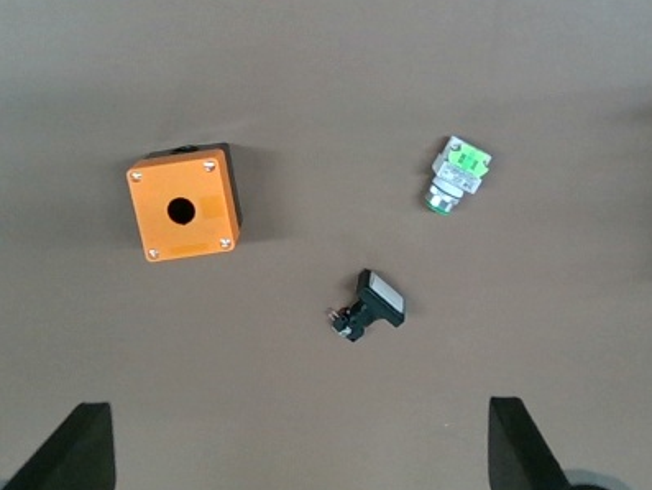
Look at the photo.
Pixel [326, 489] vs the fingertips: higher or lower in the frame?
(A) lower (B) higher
A
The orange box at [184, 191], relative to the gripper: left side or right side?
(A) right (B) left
B
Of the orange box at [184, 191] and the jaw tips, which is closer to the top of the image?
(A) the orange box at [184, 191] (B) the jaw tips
A
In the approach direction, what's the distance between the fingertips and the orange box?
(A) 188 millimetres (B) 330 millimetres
B
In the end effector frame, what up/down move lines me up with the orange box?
Up: 19 millimetres.
